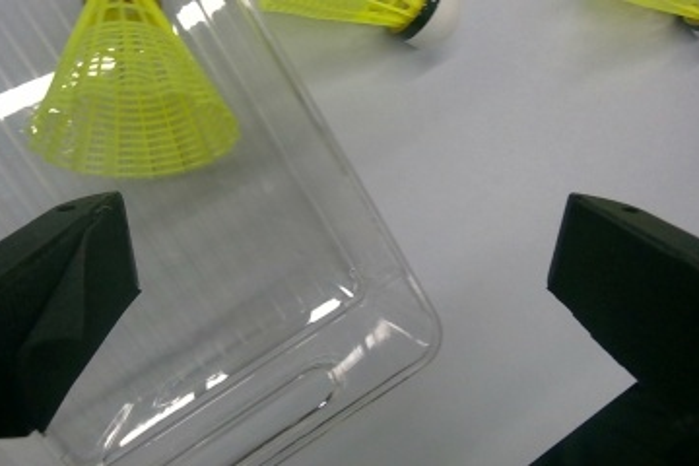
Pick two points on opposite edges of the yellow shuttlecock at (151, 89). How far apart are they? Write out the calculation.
Real span: about 4.9 cm
Opposite edges: (49, 89), (214, 89)
Span in pixels = 214 - 49 = 165 px
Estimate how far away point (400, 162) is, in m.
0.20
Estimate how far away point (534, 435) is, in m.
0.22
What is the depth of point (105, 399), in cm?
17.8
